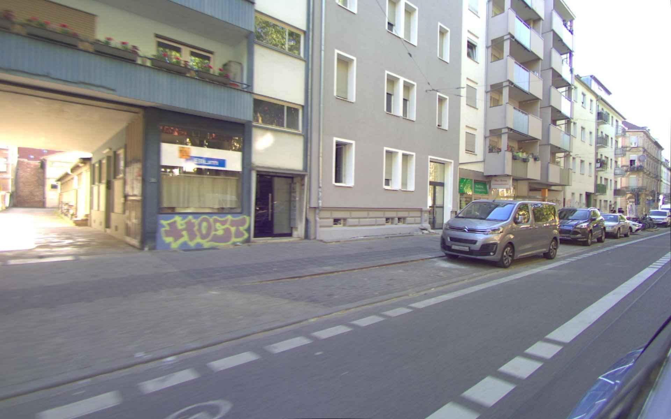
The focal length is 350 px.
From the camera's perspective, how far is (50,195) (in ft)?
146

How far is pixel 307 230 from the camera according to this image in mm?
12914

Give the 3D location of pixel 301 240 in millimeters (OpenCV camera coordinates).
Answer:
(-1056, 1191, 12461)

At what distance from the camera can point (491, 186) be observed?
74.6ft

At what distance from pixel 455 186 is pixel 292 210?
10.8 meters

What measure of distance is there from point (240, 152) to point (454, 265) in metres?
7.26

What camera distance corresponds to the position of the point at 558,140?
26736 millimetres

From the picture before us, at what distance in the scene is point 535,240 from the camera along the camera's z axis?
1049cm

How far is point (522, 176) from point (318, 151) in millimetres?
18222

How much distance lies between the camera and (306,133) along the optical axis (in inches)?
504

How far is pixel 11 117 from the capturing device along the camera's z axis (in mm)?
10885

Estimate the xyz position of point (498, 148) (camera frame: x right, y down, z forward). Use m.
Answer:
(10.33, -3.38, 21.42)

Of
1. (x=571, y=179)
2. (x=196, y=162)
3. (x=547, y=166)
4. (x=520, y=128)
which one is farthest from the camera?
(x=571, y=179)

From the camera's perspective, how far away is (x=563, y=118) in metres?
32.1

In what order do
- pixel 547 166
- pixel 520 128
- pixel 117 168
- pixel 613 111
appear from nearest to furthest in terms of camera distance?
pixel 117 168 < pixel 520 128 < pixel 547 166 < pixel 613 111

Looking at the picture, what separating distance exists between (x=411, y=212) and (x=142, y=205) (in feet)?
38.6

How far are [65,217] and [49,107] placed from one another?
19.4m

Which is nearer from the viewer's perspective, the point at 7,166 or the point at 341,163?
the point at 341,163

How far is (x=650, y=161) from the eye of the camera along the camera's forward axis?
6451 cm

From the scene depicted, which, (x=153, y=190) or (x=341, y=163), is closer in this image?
(x=153, y=190)

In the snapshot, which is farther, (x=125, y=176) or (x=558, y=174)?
(x=558, y=174)

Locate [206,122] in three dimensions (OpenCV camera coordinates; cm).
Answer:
(-377, -240, 1045)

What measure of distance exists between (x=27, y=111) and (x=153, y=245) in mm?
5472
